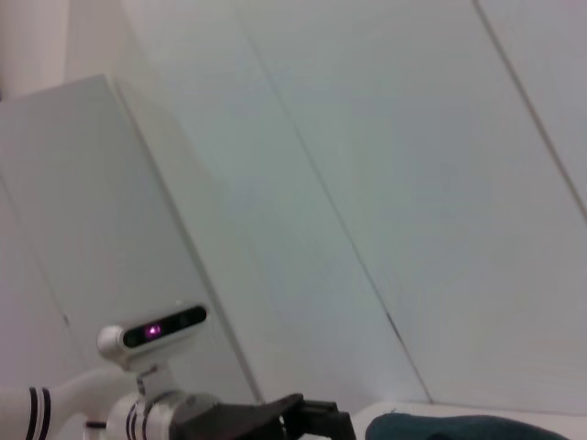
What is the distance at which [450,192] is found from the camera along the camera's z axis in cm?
63.4

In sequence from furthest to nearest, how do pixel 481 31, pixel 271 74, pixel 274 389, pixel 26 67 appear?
pixel 26 67, pixel 274 389, pixel 271 74, pixel 481 31

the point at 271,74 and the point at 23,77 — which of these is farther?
the point at 23,77

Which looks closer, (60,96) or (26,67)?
(60,96)

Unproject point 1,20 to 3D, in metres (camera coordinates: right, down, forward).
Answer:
(-1.659, -1.122, 3.111)

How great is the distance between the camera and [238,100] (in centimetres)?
99.5

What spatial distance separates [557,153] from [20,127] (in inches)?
61.96

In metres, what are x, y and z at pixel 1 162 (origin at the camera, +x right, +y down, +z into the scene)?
(-0.856, -0.171, 1.611)

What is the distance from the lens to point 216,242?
1.381m

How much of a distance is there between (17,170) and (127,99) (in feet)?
1.226

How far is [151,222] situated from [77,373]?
46.5 centimetres

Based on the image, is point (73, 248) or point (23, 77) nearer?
point (73, 248)

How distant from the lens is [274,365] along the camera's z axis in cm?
131.8

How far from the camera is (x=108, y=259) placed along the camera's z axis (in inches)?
63.60

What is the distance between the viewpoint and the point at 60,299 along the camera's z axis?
1557 millimetres

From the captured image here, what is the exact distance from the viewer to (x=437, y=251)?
0.690 m

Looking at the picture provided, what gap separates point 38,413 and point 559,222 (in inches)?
20.87

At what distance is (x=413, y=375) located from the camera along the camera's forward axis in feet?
2.739

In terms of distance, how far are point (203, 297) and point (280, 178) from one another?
794mm

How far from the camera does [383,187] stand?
2.406 feet

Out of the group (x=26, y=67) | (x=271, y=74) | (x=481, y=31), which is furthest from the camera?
(x=26, y=67)

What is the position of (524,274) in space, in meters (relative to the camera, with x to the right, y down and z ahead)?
(0.235, 0.055, 0.587)

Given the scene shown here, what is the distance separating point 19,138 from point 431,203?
1399 mm
